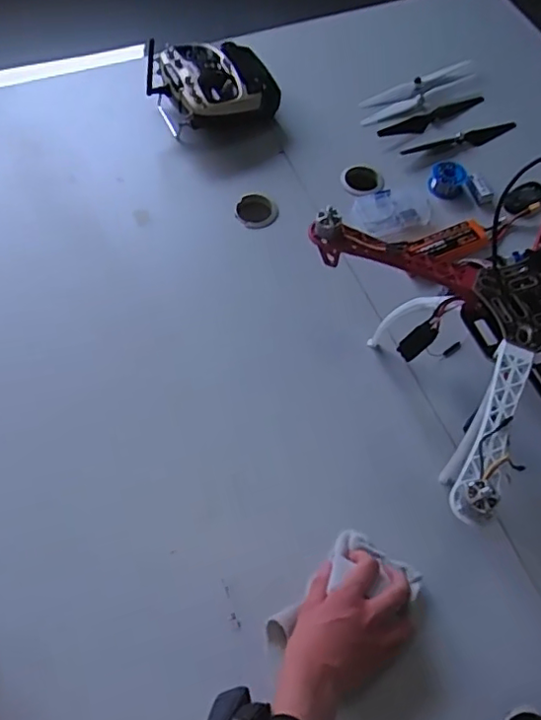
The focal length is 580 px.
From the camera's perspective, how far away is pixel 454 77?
3.273 feet

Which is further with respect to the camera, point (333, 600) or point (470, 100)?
point (470, 100)

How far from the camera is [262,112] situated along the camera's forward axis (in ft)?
3.08

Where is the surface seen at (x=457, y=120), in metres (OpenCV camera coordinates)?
(0.312, -0.399, 0.963)

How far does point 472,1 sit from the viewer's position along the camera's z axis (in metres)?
1.06

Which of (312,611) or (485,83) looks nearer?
(312,611)

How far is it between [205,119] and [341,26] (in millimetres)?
351

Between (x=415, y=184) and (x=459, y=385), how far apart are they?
13.53 inches

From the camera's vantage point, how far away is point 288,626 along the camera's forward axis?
1.882 ft

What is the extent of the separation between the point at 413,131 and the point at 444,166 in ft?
0.36

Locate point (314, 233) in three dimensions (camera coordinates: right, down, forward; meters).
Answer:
(0.048, -0.140, 0.637)

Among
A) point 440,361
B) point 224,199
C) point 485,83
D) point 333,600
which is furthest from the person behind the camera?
point 485,83

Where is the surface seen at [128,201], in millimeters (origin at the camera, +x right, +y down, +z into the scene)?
(-223, -250, 911)

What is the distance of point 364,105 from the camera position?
0.98 meters

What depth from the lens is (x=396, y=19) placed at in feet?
3.44

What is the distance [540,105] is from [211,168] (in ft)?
1.81

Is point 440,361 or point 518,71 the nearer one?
point 440,361

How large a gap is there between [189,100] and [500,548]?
2.561 feet

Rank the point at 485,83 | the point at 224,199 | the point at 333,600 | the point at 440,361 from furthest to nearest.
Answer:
the point at 485,83 > the point at 224,199 > the point at 440,361 > the point at 333,600

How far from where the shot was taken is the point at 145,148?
94.1cm

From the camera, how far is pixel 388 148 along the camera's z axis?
94.1 cm

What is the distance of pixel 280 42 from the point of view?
1.05 metres

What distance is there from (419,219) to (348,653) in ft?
1.97
